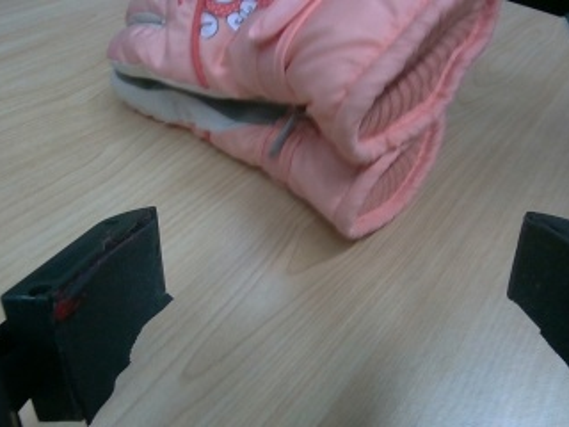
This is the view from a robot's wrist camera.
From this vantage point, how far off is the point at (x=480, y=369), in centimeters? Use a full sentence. From where the picture was taken, the point at (x=480, y=369) is about 14.3 centimeters away.
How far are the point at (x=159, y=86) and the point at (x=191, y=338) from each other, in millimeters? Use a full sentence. Between the point at (x=159, y=86) and the point at (x=191, y=338), the distance is 136 millimeters.
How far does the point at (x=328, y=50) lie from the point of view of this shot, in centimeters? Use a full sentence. Looking through the camera, the point at (x=328, y=50) is about 12.6 centimeters away.
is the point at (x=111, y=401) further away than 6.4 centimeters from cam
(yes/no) Yes
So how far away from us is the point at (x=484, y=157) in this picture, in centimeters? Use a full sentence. The point at (x=484, y=157) lies at roughly 21.9 centimeters from the camera.
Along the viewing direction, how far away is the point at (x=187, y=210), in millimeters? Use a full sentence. In this image, the depth of the point at (x=187, y=210) is roughly 192 millimeters.
